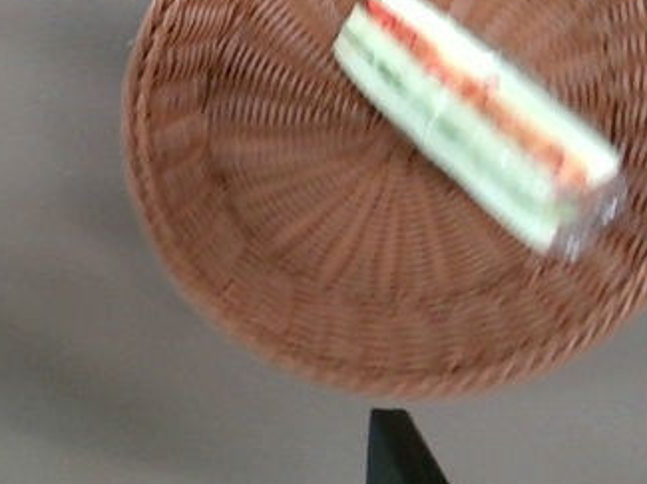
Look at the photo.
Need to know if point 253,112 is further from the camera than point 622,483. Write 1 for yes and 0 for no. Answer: 0
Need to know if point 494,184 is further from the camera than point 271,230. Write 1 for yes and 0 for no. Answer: 0
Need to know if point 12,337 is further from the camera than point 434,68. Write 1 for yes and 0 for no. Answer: 1
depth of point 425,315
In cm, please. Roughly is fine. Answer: Approx. 47 centimeters.
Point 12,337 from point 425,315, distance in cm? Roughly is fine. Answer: Approx. 27 centimeters.
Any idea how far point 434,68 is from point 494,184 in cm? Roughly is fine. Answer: Approx. 6 centimeters.
